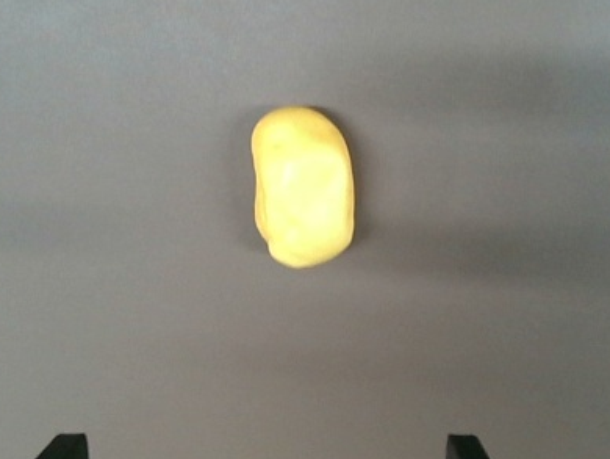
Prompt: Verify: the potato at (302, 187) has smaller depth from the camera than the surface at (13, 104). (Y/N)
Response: Y

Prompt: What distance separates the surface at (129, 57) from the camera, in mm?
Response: ~357 mm

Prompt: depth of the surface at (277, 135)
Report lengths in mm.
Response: ~317 mm

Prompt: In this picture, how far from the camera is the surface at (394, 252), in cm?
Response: ~37.7 cm

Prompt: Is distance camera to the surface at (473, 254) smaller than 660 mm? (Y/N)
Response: Y

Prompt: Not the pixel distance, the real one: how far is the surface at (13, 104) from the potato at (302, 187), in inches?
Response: ~7.5 in

